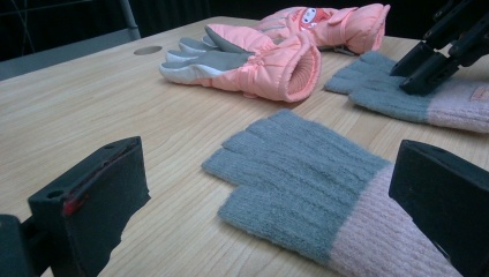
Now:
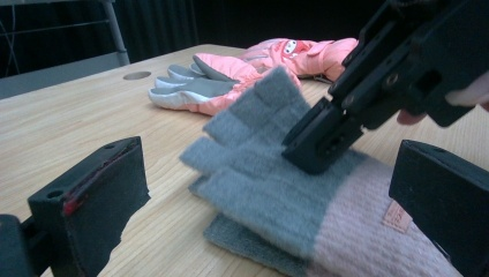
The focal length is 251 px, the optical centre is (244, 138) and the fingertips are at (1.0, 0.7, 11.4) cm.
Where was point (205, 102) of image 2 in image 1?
[219, 75]
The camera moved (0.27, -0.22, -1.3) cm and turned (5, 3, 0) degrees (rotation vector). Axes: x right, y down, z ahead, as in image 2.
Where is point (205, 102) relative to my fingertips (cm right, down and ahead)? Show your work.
Same point in image 1: (219, 75)
Lens distortion: small
Without the rotation = (219, 75) rotated by (-5, -3, 0) degrees = (206, 98)
Disparity in y = 98 - 102 = -4 px, too small to triangulate
Estimated depth ~ 28.7 cm
Right of the camera = (x - centre x) * depth / focal length = (205 - 244) * 28.7 / 251 = -4.5 cm
Down from the camera = (y - centre y) * depth / focal length = (102 - 138) * 28.7 / 251 = -4.1 cm
From the fingertips = (right, down, depth) - fingertips = (-4.5, -4.1, 28.7) - (1.0, 0.7, 11.4) = (-5.5, -4.8, 17.3) cm
If I closed now, would that point be between the fingertips? no
